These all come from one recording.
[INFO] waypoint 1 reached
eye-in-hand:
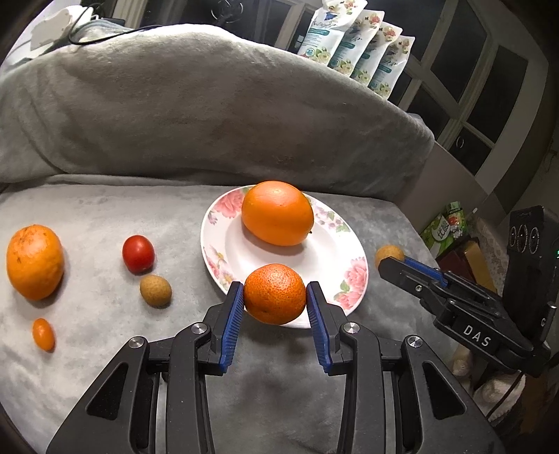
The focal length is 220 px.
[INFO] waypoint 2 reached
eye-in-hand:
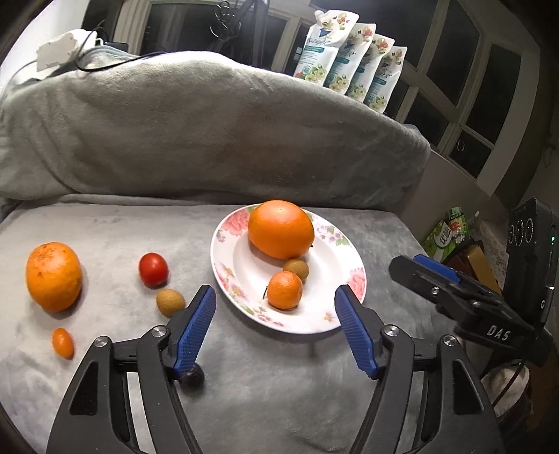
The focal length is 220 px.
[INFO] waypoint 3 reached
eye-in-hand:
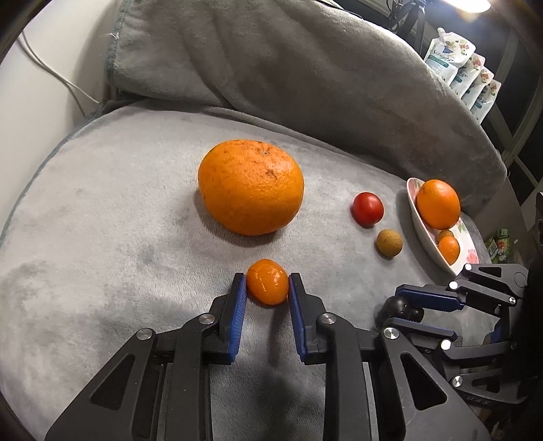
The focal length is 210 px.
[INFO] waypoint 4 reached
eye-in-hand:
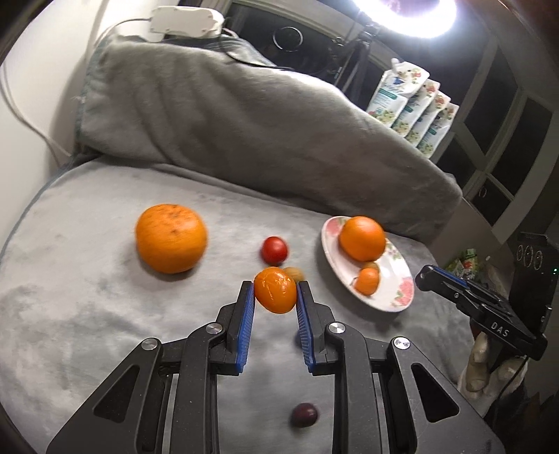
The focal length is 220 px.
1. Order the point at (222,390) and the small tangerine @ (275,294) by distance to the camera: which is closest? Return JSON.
{"estimate": "small tangerine @ (275,294)"}
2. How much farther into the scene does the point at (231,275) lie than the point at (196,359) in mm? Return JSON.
{"estimate_mm": 162}
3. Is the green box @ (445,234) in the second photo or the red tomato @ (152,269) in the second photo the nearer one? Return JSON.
{"estimate": "red tomato"}
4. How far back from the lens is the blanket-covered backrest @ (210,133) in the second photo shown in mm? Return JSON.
{"estimate_mm": 229}
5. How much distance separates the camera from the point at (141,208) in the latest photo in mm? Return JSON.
{"estimate_mm": 228}
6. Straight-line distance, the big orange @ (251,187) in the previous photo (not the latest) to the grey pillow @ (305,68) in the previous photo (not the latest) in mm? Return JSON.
{"estimate_mm": 185}
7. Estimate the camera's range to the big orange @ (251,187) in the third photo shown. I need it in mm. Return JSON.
{"estimate_mm": 113}
